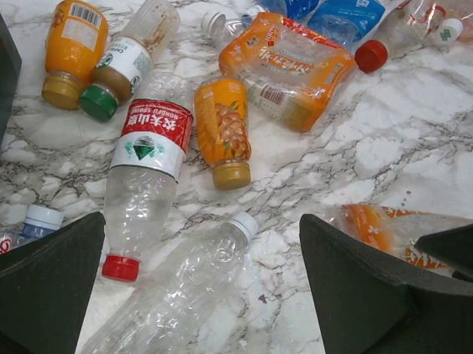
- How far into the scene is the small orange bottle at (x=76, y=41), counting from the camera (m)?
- Around 0.359 m.
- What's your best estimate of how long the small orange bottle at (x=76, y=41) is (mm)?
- I'd put the small orange bottle at (x=76, y=41) at 124 mm.
